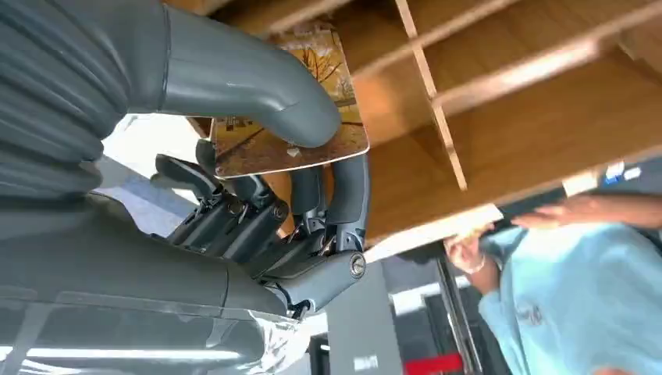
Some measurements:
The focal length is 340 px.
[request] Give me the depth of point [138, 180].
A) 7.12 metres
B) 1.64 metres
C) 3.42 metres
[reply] B
